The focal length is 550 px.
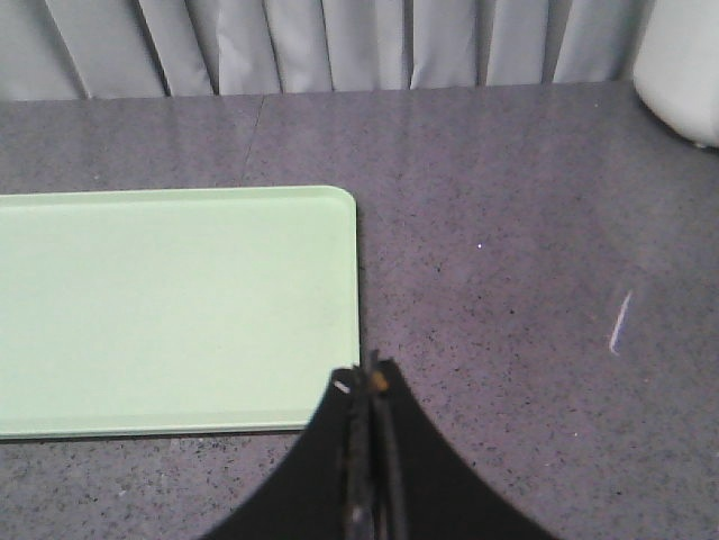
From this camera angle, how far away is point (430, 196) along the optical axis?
53.2 cm

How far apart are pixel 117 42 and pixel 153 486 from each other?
1.842 feet

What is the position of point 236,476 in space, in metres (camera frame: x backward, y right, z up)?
(-0.326, -0.070, -0.128)

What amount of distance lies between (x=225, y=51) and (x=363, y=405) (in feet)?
2.247

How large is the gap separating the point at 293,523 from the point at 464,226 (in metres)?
0.447

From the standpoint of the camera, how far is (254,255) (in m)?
0.470

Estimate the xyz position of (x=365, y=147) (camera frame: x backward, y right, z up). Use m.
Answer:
(-0.604, 0.011, 0.119)

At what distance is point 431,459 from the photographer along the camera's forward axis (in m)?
0.078

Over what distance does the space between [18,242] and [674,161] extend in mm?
627

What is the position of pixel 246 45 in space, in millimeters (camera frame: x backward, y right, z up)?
(-688, -135, 261)

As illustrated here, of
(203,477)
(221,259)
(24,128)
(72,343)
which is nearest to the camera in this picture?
(203,477)

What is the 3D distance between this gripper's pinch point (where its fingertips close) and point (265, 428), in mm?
246

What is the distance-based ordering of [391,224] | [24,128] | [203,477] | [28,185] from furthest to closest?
1. [24,128]
2. [28,185]
3. [391,224]
4. [203,477]

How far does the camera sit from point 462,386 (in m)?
0.366

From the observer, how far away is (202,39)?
69.5cm

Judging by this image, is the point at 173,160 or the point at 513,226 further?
the point at 173,160

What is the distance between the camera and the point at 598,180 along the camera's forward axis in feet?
1.778

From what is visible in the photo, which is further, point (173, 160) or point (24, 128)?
point (24, 128)

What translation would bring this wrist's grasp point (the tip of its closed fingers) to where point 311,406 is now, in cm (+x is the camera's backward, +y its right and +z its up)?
(-24.0, -3.1, -6.4)

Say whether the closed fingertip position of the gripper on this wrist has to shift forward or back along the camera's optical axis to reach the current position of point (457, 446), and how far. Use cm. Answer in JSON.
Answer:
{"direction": "forward", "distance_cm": 21.8}

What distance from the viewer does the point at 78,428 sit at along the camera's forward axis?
349 mm

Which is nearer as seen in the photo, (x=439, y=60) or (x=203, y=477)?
(x=203, y=477)

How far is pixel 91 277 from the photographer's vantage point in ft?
1.493

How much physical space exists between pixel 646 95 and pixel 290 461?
2.196ft

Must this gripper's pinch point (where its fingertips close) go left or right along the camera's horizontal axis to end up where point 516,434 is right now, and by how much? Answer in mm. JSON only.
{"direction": "right", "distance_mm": 95}

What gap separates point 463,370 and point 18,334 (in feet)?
1.059

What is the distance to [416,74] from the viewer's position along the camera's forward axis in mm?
710
